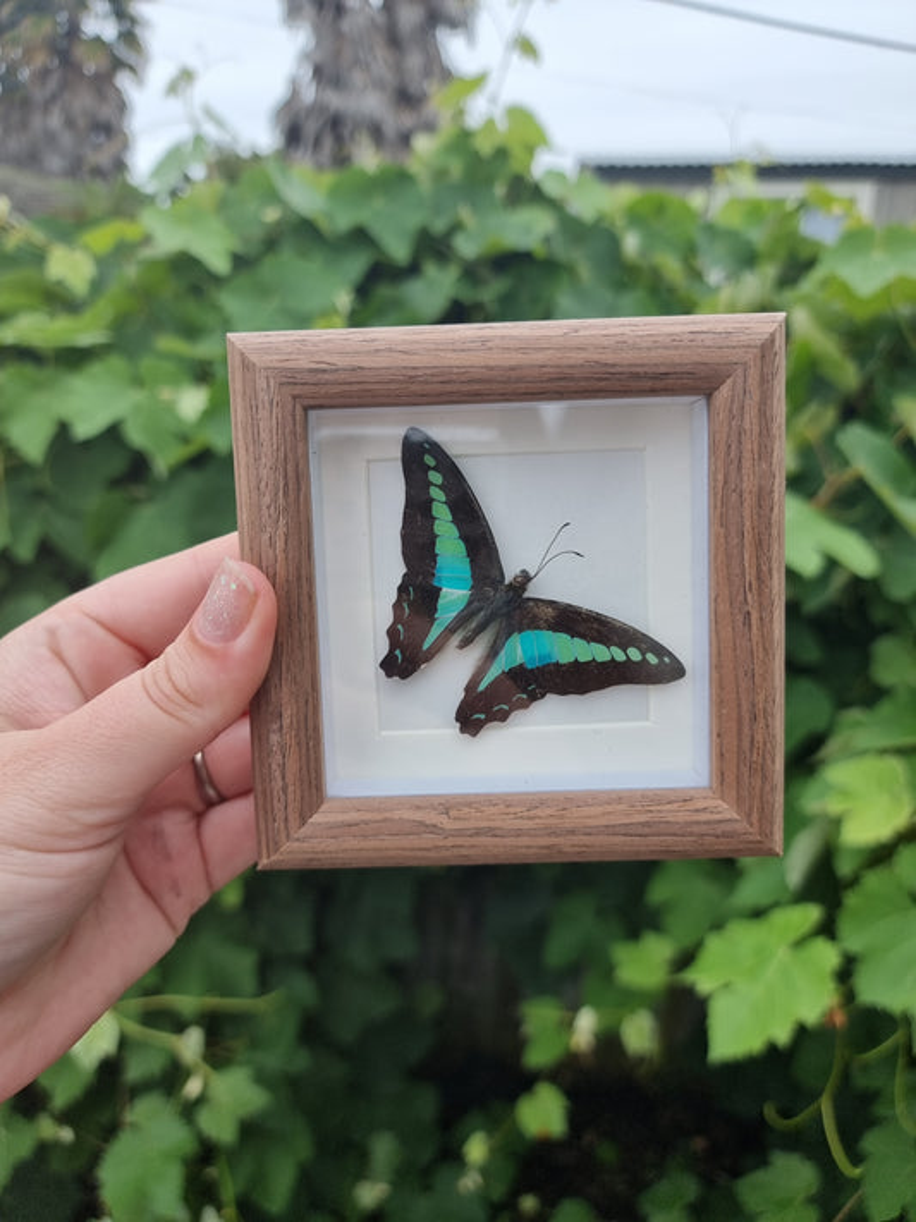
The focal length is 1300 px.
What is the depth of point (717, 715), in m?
0.277
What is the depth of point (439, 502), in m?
0.276
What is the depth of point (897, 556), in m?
0.405
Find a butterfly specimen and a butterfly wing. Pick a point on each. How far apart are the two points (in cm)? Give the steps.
Butterfly specimen: pixel (497, 604), depth ≈ 27.9 cm
Butterfly wing: pixel (437, 557), depth ≈ 27.8 cm
Offset in the image plane ≈ 1.6 cm
Depth offset = 27.9 - 27.8 = 0.1 cm
Distance = √(offset in the image plane² + depth offset²) = √(1.6² + 0.1²) = 1.6 cm
